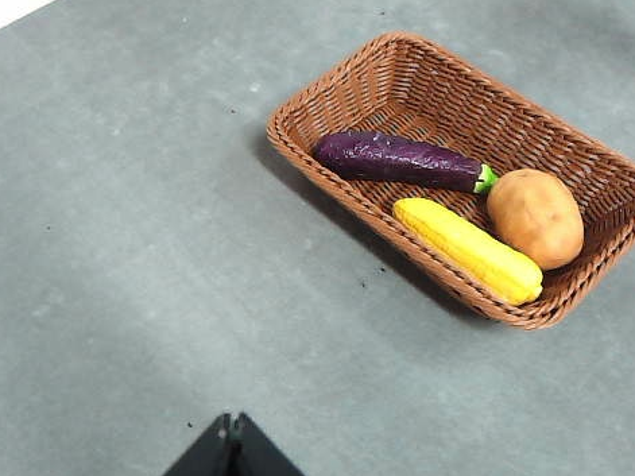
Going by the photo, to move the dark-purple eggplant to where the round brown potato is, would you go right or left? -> right
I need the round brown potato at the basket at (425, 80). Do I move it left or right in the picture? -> left
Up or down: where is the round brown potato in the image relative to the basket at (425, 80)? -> down
